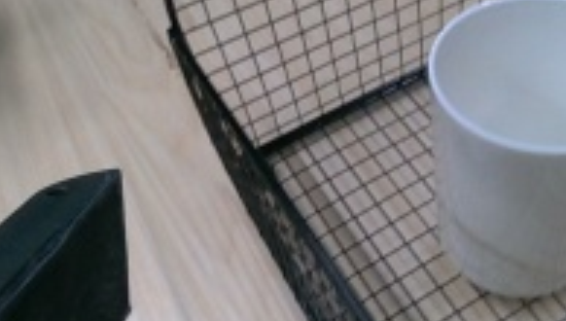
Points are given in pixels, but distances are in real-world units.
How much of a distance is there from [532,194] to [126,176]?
0.227 metres

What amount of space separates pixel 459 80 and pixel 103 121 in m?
0.226

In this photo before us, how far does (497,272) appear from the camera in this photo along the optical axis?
0.242 metres

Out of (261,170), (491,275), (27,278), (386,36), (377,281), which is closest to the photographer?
(27,278)

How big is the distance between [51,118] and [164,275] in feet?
0.475

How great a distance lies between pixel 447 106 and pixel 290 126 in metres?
0.163

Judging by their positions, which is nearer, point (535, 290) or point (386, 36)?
point (535, 290)

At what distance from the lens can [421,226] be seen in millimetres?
294

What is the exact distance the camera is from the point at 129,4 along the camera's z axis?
1.481ft

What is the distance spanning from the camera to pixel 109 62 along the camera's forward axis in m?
0.415

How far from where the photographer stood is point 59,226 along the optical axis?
7.7 centimetres

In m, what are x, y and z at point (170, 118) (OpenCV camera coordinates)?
(-0.065, -0.025, 0.373)

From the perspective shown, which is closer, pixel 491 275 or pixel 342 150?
pixel 491 275

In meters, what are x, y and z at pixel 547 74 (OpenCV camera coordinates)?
(0.102, -0.033, 0.241)

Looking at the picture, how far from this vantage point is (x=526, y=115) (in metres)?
0.260

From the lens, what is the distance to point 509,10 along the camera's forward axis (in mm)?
223

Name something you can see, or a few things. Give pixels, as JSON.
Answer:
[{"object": "cup", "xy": [544, 141]}]

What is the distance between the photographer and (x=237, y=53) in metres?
0.398
